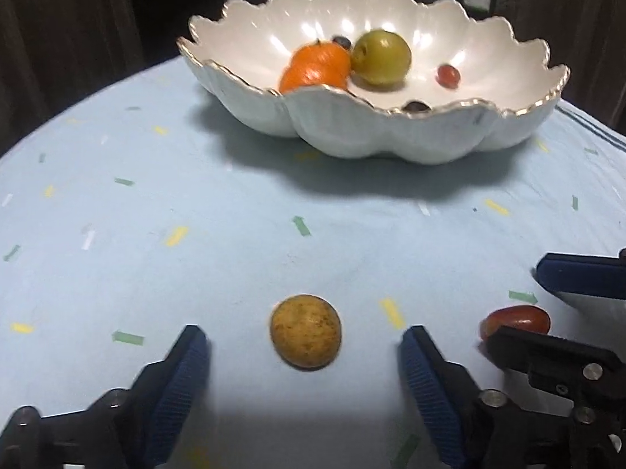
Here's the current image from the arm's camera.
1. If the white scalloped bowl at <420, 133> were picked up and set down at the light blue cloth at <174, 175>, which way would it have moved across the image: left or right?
left
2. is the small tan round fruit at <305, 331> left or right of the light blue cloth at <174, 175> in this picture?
right
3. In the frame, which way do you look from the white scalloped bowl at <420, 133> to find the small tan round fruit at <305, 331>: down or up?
down
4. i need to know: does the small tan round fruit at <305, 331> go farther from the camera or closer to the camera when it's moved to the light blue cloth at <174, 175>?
farther
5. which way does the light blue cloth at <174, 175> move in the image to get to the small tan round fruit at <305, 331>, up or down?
down
